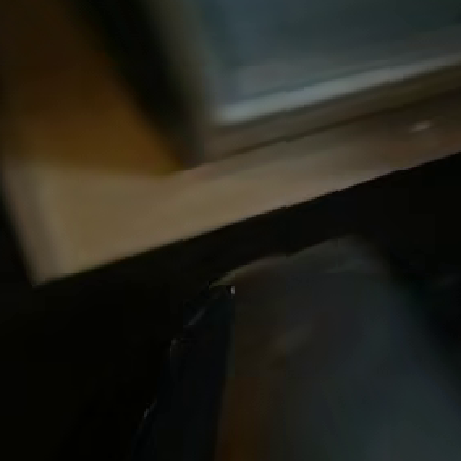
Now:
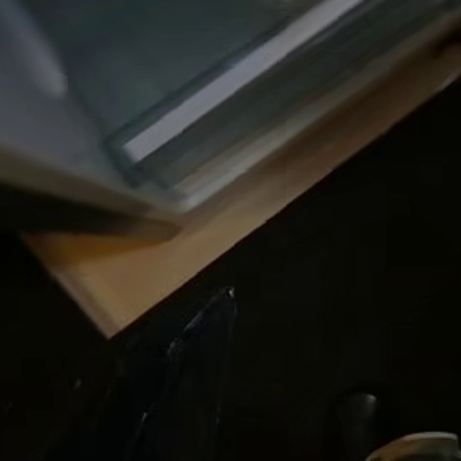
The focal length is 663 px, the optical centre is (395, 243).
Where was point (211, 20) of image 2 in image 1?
out of view
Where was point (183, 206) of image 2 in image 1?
[222, 108]
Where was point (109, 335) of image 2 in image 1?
[40, 280]
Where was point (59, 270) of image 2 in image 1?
[13, 165]
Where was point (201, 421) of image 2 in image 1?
on the gripper
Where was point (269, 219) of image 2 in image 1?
[322, 196]
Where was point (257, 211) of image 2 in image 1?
[310, 181]
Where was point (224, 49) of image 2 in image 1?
out of view
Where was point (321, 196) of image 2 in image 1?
[400, 191]
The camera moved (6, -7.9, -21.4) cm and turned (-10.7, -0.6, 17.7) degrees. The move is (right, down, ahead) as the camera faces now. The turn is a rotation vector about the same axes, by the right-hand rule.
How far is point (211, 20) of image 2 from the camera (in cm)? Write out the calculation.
In image 1: out of view, so can't triangulate
Depth by eye ~ 38.1 cm
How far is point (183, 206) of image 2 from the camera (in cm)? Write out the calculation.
In image 1: (222, 108)
Lens distortion: small
Corrected for the turn = (222, 108) rotated by (10.7, 0.6, -17.7) degrees = (167, 38)
Disparity in y = 38 - 206 = -168 px
Pixels from centre = 38 - 243 = -205 px
Depth = (focal length * move down - pixels from centre * move ahead) / disparity = (663 * (-7.9) - (-205) * (-21.4)) / (-168) = (-5237.7 - 4387) / (-168) = -9624.7 / (-168) = 57.3 cm
